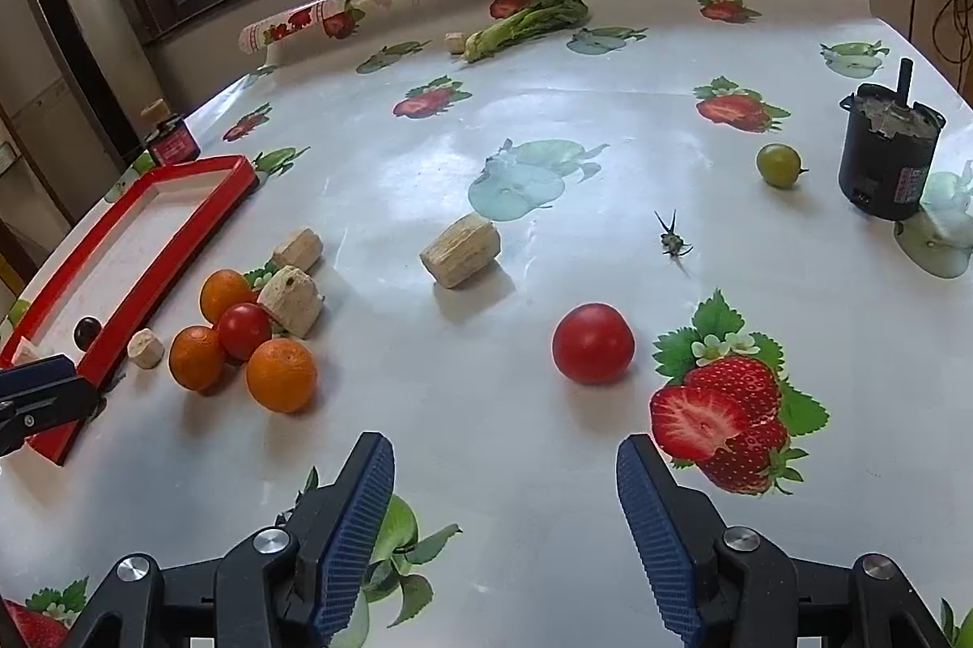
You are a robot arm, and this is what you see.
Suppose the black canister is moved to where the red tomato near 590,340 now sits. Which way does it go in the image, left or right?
left
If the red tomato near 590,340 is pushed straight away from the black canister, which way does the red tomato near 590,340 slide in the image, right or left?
left
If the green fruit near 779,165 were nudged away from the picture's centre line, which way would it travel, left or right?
right
